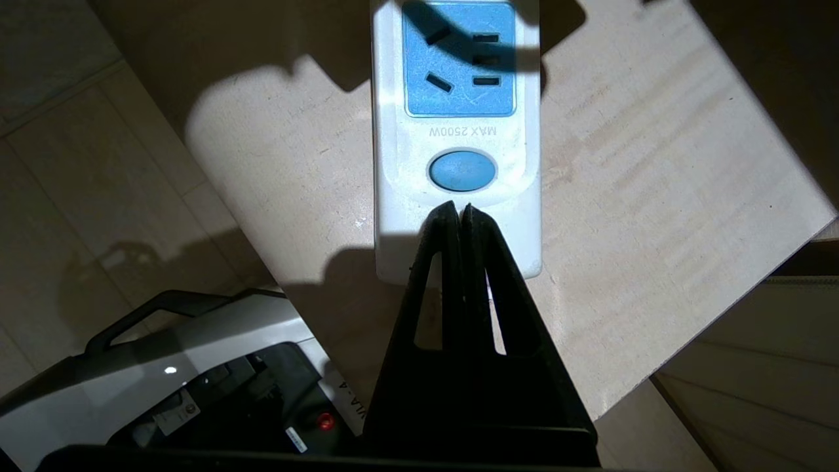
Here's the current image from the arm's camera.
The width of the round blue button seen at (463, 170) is 1.3 centimetres.
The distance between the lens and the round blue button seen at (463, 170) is 13.2 centimetres.
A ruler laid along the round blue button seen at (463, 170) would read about 2.1 centimetres.
